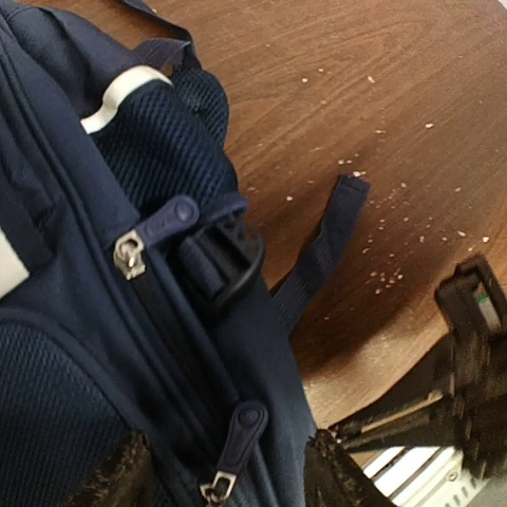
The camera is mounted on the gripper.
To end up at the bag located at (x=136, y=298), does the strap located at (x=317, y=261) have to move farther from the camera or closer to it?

Closer

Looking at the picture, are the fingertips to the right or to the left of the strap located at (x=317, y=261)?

Left

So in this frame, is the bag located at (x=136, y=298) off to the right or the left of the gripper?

Left

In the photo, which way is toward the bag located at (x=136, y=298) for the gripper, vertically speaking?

Up

